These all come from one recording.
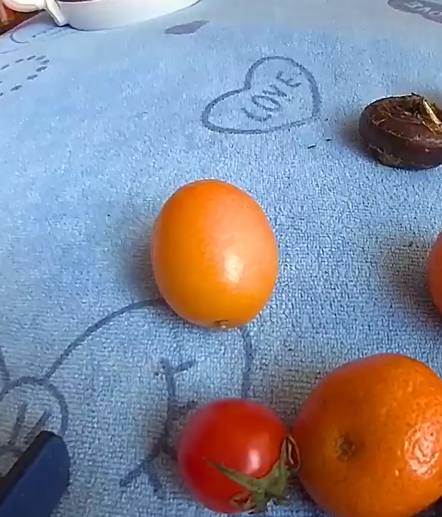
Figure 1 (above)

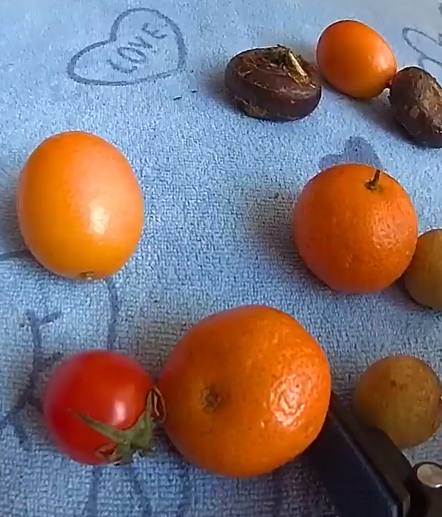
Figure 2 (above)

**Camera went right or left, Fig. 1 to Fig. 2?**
Right.

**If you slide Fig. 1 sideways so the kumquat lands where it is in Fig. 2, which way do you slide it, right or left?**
Left.

